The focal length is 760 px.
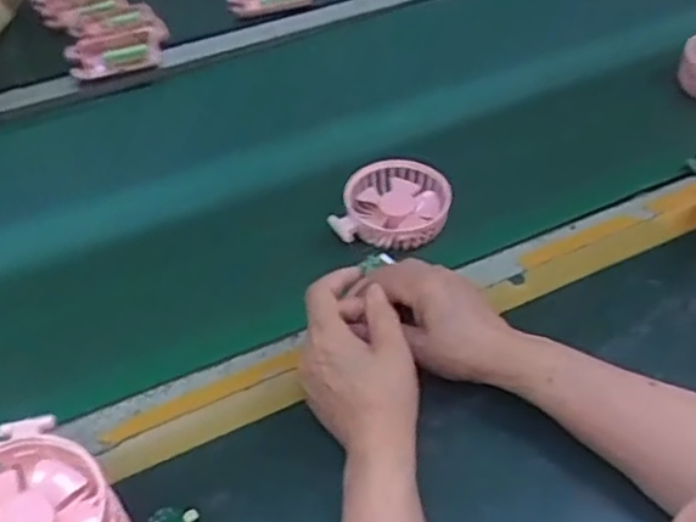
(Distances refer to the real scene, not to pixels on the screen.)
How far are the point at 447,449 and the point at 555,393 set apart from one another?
8.3 cm

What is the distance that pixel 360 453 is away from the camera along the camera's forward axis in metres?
0.475

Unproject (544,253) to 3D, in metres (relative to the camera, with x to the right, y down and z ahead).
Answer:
(0.162, -0.006, 0.628)

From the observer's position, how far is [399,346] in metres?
0.503

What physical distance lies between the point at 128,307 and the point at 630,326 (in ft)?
1.342

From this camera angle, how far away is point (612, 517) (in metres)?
0.483

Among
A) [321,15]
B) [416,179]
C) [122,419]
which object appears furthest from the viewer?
[321,15]

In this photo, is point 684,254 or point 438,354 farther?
point 684,254

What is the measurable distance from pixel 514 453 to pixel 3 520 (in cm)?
32.0

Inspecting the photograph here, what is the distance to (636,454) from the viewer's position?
484 mm

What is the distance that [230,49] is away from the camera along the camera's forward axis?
878 millimetres

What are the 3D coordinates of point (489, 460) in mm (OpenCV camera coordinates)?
(97, 136, 514)

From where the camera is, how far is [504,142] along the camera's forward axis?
0.787 m

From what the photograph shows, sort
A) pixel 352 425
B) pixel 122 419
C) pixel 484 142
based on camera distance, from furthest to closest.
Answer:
pixel 484 142 > pixel 122 419 > pixel 352 425

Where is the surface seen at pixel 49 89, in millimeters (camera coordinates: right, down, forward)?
(-327, -188, 833)

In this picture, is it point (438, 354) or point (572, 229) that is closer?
point (438, 354)

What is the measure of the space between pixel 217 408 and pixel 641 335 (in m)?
0.326

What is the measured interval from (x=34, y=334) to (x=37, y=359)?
0.021m

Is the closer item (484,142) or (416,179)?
(416,179)

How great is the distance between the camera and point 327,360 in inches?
19.40

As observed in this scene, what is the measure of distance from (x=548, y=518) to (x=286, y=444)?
7.04 inches

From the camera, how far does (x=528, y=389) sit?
0.517m

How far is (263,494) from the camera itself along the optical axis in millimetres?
495
